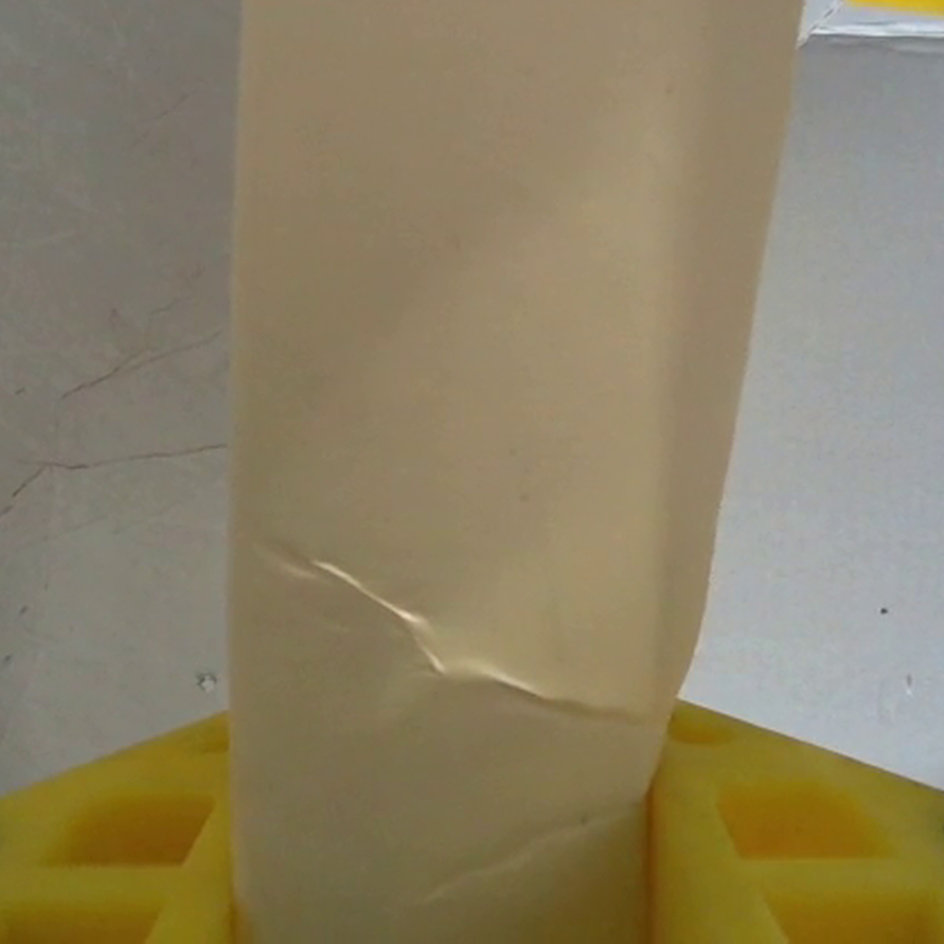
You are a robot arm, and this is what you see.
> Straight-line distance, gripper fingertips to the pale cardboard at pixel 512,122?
It measures 0.064m.
